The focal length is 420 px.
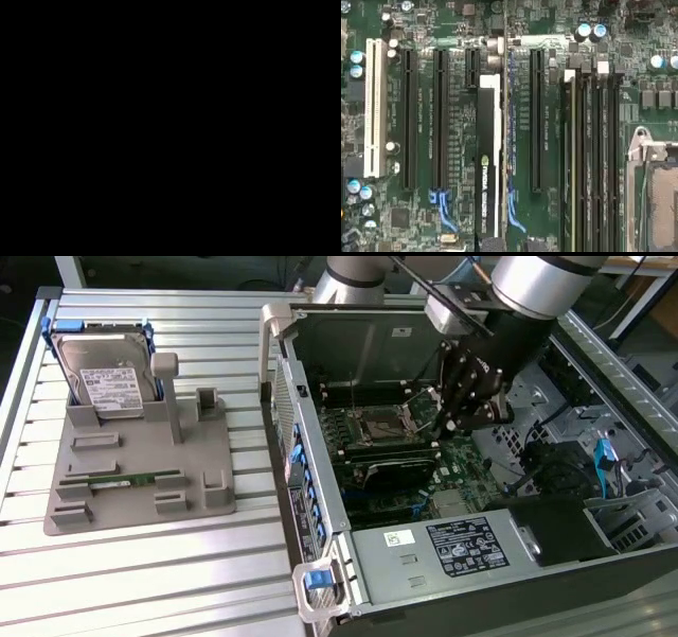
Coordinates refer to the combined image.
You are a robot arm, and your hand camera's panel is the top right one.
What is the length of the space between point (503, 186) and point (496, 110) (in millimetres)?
36

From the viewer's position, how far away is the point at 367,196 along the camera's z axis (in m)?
0.26

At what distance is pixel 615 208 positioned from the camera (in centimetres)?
26.3

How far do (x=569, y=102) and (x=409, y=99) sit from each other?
99 mm

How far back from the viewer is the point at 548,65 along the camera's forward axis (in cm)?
26.9

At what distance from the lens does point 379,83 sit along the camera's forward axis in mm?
255

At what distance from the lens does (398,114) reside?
0.26 meters

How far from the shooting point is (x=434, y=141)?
10.25 inches

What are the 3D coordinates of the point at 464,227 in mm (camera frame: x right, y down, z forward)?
(-29, 64, 263)

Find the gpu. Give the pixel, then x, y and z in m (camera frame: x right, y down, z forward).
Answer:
(489, 140), at (-0.009, 0.007, 0.198)

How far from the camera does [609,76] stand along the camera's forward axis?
10.32 inches

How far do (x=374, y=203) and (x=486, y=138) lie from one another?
0.11m

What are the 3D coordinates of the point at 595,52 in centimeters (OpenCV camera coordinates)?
(5.5, -4.7, 27.0)

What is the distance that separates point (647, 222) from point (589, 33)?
12.5 centimetres

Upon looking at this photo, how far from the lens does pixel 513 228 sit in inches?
10.36
